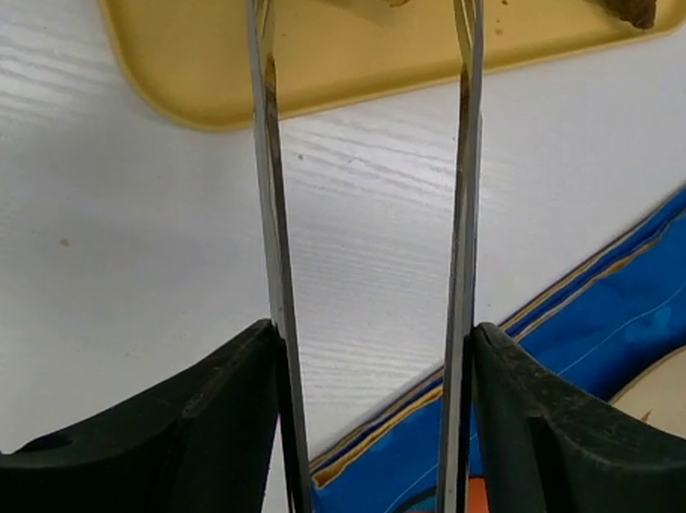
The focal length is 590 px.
Query: how far is the spot at pixel <604, 416> from the yellow tray at pixel <215, 56> in real life
Result: approx. 20.5 centimetres
Query: Compute the depth of the yellow tray at pixel <215, 56> in camera coordinates.
Result: approx. 23.5 centimetres
Query: For my depth test, please say which of the spot at pixel <234, 183> and the spot at pixel <584, 206> is the farther object.
Result: the spot at pixel <584, 206>
Query: How far into the scene is the spot at pixel <347, 341>, counting from the camera?
Result: approx. 28.2 centimetres
